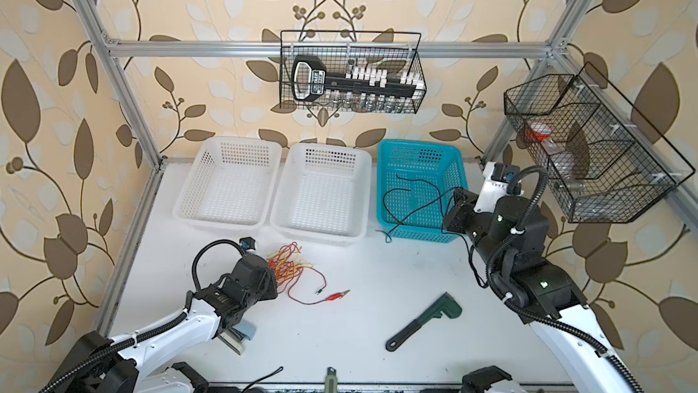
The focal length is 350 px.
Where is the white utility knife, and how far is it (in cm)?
(330, 380), 77.9 cm
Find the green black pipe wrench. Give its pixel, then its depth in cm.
(446, 303), 88.4 cm
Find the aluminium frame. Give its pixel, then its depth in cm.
(589, 87), 79.1 cm
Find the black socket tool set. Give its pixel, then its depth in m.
(311, 80), 0.855 m
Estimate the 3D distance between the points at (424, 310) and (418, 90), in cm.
55.0
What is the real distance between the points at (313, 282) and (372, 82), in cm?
53.4
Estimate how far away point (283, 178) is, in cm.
104.2
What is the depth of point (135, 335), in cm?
49.1
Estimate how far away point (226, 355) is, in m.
0.830
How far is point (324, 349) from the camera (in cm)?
82.8
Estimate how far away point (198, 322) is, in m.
0.563
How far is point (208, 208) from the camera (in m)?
1.100
